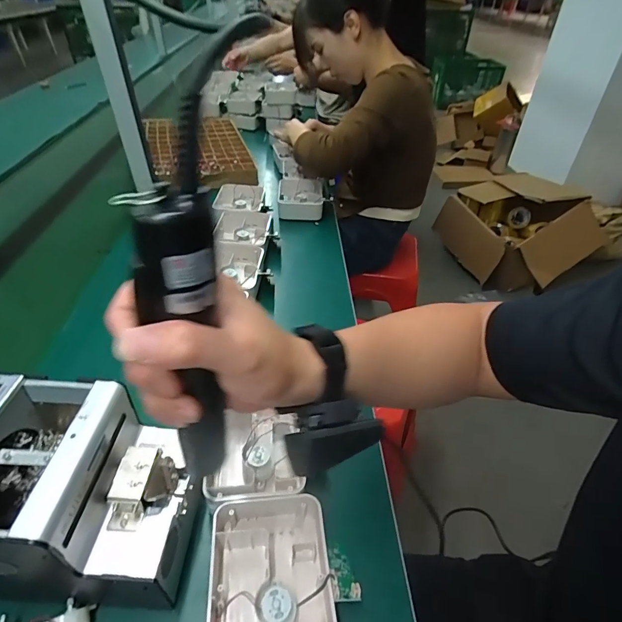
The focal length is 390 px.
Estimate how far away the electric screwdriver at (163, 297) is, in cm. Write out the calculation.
Edge pixels: (155, 185), (222, 464)
Physical size across the view ≈ 17.5 cm
Size in pixels = √((222 − 155)² + (464 − 185)²) = 287 px
Depth = focal length × physical size ÷ size in pixels = 390 × 17.5 ÷ 287 = 23.8 cm
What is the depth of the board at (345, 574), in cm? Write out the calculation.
Edge pixels: (338, 545), (347, 602)
Physical size across the view ≈ 5.1 cm
Size in pixels = √((347 − 338)² + (602 − 545)²) = 58 px
Depth = focal length × physical size ÷ size in pixels = 390 × 5.1 ÷ 58 = 34.3 cm
